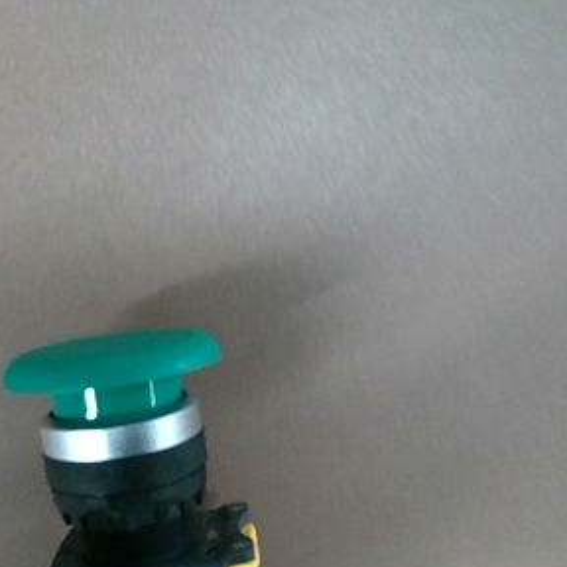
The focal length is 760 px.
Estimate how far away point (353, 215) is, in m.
0.165
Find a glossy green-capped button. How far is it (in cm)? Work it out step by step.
Location: (107, 378)
Endpoints: (15, 392), (205, 367)
Size in the image = √((205 − 15)² + (392 − 367)²) = 192 px
Real size ≈ 3.4 cm
Distance = focal length × real size / size in the image = 760 × 3.4 / 192 = 13.5 cm
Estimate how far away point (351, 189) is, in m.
0.164
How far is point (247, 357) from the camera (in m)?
0.170
